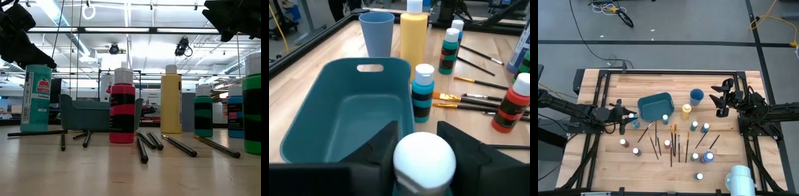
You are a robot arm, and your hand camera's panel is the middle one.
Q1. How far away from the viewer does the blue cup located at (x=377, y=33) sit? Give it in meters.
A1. The camera sees the blue cup located at (x=377, y=33) at a depth of 0.391 m.

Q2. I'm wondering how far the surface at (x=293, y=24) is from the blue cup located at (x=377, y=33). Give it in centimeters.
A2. The 3D distance between the blue cup located at (x=377, y=33) and the surface at (x=293, y=24) comes to 310.7 cm.

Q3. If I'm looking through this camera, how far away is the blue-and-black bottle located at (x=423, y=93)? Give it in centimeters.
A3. The range from the camera to the blue-and-black bottle located at (x=423, y=93) is 26.1 cm.

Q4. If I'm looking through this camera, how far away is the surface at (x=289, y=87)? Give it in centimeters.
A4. From where the picture was taken, the surface at (x=289, y=87) is about 37.6 cm away.

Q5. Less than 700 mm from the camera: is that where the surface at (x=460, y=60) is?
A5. yes

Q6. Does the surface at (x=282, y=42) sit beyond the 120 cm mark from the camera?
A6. yes

